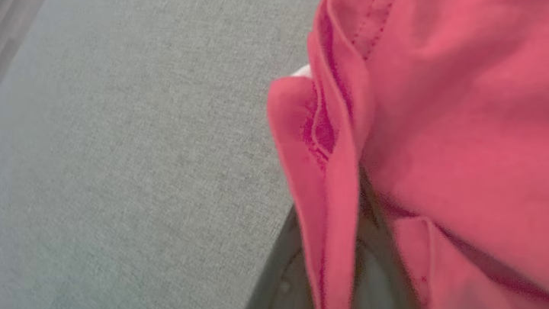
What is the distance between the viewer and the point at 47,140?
346mm

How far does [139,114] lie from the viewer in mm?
264

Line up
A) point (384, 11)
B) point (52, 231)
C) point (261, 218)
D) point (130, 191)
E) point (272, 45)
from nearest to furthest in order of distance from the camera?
point (384, 11), point (261, 218), point (272, 45), point (130, 191), point (52, 231)

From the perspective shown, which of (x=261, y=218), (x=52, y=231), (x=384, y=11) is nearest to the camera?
(x=384, y=11)

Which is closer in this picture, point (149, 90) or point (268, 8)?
point (268, 8)

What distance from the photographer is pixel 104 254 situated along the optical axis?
24.9 centimetres

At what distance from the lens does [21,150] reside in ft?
1.249

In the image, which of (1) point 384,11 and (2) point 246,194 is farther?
(2) point 246,194

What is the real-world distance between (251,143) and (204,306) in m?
0.081

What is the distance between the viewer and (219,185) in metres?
0.199

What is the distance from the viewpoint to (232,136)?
0.202 meters

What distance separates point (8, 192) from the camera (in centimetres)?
37.5

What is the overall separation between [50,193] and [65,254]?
6.0cm

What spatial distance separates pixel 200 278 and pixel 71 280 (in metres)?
0.128

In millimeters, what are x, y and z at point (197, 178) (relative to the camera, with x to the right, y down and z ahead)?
(-40, 13, 210)

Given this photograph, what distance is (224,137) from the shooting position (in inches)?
8.09

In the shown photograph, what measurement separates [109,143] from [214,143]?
0.106 m

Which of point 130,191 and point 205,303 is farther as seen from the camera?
point 130,191

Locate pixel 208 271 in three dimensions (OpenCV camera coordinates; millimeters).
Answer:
(-31, 56, 189)

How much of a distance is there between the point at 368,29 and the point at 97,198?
22.3 centimetres

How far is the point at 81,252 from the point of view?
269 millimetres

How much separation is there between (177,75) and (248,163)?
96mm

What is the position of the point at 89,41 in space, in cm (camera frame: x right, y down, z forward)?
(-16.3, -10.1, 35.5)
